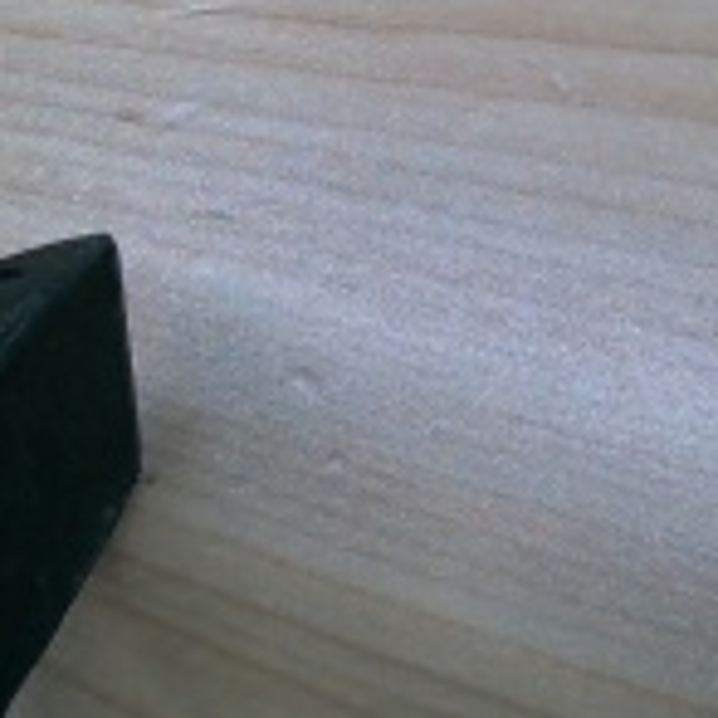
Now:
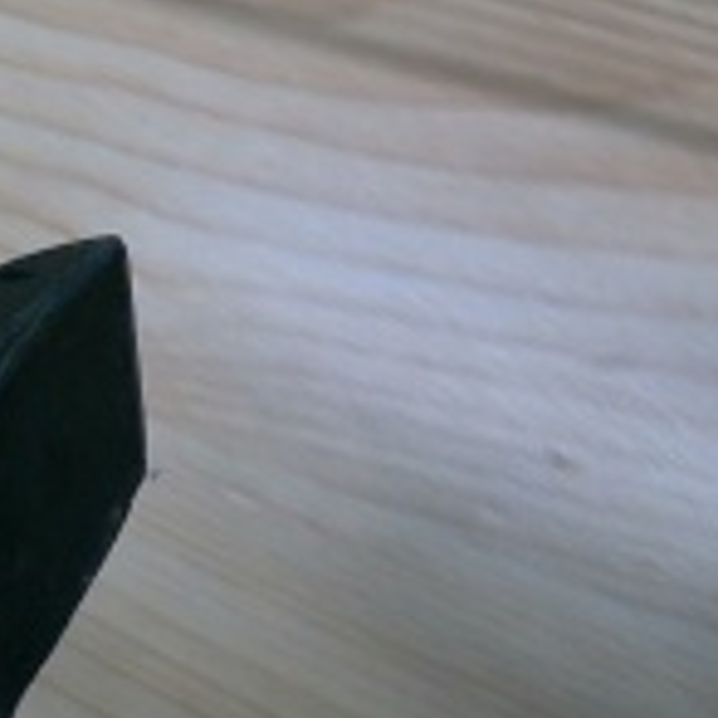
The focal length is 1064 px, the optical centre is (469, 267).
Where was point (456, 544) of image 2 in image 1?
[6, 203]
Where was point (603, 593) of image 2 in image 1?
[170, 241]
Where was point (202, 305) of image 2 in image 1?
out of view
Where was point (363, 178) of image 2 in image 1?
out of view
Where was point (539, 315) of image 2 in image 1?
out of view
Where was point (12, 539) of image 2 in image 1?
on the gripper
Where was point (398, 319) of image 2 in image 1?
out of view
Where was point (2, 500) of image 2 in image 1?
on the gripper
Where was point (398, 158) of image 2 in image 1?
out of view
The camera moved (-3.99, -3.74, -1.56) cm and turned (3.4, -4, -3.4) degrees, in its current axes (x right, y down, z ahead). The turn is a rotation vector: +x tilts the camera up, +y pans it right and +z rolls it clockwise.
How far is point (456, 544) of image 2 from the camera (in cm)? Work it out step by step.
Same point in image 1: (6, 203)
Lens distortion: small
Without the rotation = (6, 203) rotated by (-3.4, 4, 3.4) degrees = (95, 243)
Parallax in x = 95 − 456 = -361 px
Pixels from centre = 95 − 469 = -374 px
Depth = (focal length × move right − pixels from centre × move ahead) ÷ parallax = (1064 × (-3.99) − (-374) × (-1.56)) ÷ (-361) = (-4245.36 − 583.44) ÷ (-361) = -4828.8 ÷ (-361) = 13.4 cm
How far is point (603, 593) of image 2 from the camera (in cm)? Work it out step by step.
Same point in image 1: (170, 241)
Lens distortion: small
Without the rotation = (170, 241) rotated by (-3.4, 4, 3.4) degrees = (249, 289)
Parallax in x = 249 − 603 = -354 px
Pixels from centre = 249 − 469 = -220 px
Depth = (focal length × move right − pixels from centre × move ahead) ÷ parallax = (1064 × (-3.99) − (-220) × (-1.56)) ÷ (-354) = (-4245.36 − 343.2) ÷ (-354) = -4588.56 ÷ (-354) = 13.0 cm
